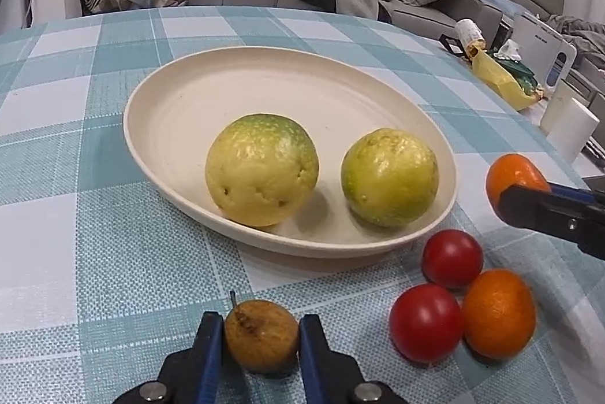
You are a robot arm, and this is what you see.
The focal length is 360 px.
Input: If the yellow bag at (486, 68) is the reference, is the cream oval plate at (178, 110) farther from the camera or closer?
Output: Closer.
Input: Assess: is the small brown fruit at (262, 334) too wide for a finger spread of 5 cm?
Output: Nope.
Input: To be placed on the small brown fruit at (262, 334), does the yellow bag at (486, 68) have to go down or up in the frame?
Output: Down.
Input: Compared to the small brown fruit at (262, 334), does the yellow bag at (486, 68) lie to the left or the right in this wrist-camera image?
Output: Right.
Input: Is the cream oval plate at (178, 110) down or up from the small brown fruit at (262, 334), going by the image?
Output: Up.
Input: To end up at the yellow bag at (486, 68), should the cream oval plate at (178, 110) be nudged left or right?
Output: Right.
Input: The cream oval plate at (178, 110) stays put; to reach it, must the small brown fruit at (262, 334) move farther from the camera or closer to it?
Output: Farther.
